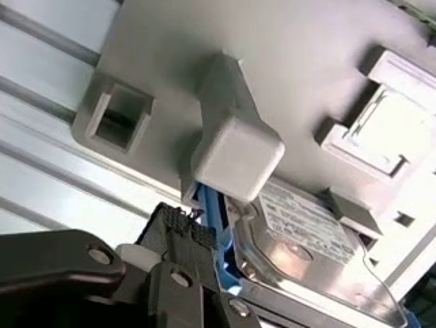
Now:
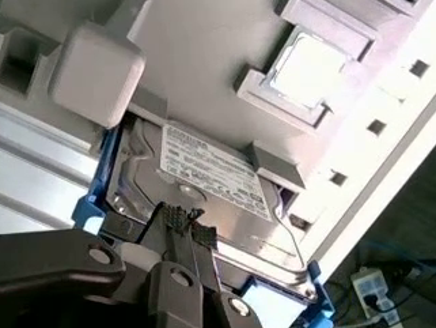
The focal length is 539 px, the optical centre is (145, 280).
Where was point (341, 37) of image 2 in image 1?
[423, 95]
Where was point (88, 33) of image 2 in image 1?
[238, 123]
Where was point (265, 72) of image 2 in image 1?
[348, 126]
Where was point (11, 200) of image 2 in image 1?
hidden
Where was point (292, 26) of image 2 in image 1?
[377, 85]
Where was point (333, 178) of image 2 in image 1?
[399, 219]
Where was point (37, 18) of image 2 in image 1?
[132, 74]
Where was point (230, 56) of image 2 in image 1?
[313, 111]
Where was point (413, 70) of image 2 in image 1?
out of view
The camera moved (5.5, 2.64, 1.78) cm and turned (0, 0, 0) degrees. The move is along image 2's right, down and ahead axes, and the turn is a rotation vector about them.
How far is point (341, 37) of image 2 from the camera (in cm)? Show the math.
In image 1: (423, 95)
Lens distortion: small
Without the rotation = (423, 95) rotated by (0, 0, 0) degrees = (423, 95)
Parallax in x = 423 - 341 = 82 px
Pixels from centre = 423 - 145 = 278 px
Depth = (focal length * move right - pixels from centre * move ahead) / parallax = (539 * 5.5 - 278 * 1.78) / 82 = (2964.5 - 494.84) / 82 = 2469.66 / 82 = 30.1 cm
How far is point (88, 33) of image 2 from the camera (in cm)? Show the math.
In image 1: (238, 123)
Lens distortion: small
Without the rotation = (238, 123) rotated by (0, 0, 0) degrees = (238, 123)
Parallax in x = 238 - 88 = 150 px
Pixels from centre = 238 - 145 = 93 px
Depth = (focal length * move right - pixels from centre * move ahead) / parallax = (539 * 5.5 - 93 * 1.78) / 150 = (2964.5 - 165.54) / 150 = 2798.96 / 150 = 18.7 cm
